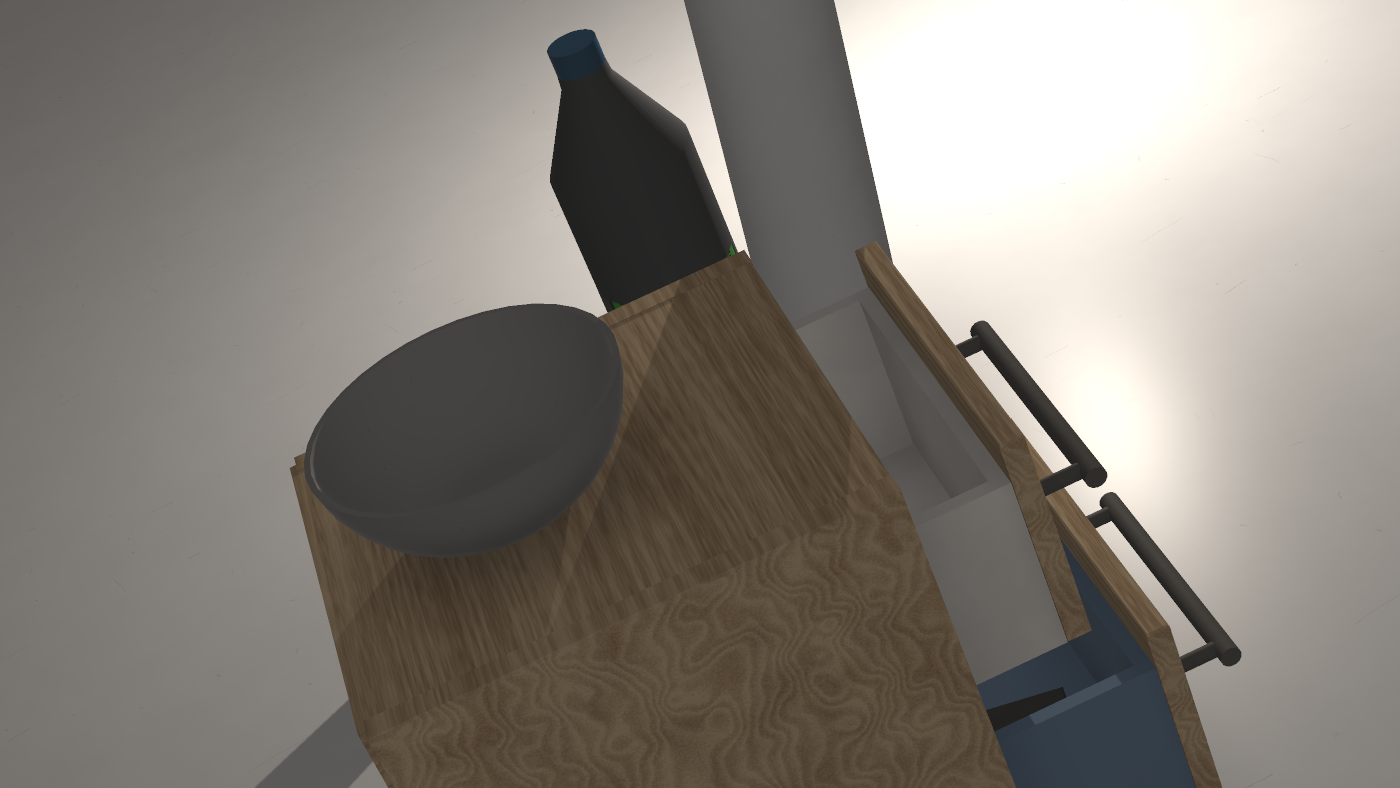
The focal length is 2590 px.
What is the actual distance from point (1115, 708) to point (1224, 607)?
199mm

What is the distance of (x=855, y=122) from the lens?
4.439ft

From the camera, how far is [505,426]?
1227 mm

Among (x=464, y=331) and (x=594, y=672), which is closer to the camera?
(x=594, y=672)

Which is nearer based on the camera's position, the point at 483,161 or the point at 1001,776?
the point at 1001,776

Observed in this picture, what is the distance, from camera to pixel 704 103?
2.075m

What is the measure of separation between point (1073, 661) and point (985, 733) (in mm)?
213

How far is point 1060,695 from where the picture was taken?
1.312m

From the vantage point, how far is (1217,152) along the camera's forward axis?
69.12 inches

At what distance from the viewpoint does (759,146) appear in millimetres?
1336

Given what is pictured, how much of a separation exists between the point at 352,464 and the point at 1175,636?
1.527 feet

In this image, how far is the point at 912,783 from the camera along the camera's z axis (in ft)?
3.856

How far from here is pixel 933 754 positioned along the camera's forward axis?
46.09 inches

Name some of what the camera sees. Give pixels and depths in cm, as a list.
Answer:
- bowl (471, 431): 122.9 cm

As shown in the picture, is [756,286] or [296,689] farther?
[296,689]

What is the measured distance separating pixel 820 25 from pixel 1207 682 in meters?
0.396

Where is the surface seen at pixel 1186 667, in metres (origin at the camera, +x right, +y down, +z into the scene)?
(0.236, 0.133, 1.255)

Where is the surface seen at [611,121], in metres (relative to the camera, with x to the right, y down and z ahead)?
(-0.051, -0.158, 1.497)
